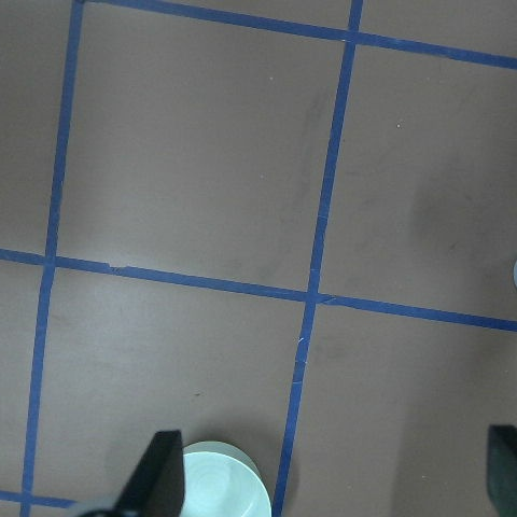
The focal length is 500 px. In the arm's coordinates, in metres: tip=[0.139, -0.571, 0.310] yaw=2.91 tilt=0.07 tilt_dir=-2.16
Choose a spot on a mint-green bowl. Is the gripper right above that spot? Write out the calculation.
Mint-green bowl: at (223, 478)
Spot straight below the gripper: (301, 303)
Gap right in the image ≈ -0.080 m
Gap up in the image ≈ -0.172 m
Image right, in the arm's axes = (cos(yaw), sin(yaw)) = (cos(2.91), sin(2.91)) = (-0.973, 0.230)
Image up, in the arm's axes = (-sin(yaw), cos(yaw)) = (-0.230, -0.973)
Move = gap right · image right + gap up · image up = -0.080 · (-0.973, 0.230) + (-0.172) · (-0.230, -0.973) = (0.117, 0.149) m
Target = tip + move = (0.139, -0.571) + (0.117, 0.149) = (0.256, -0.422) m
Distance to move = √(0.117² + 0.149²) = 0.189 m
Lined up (within 0.02 m)? 0.189 ≥ 0.02, so no
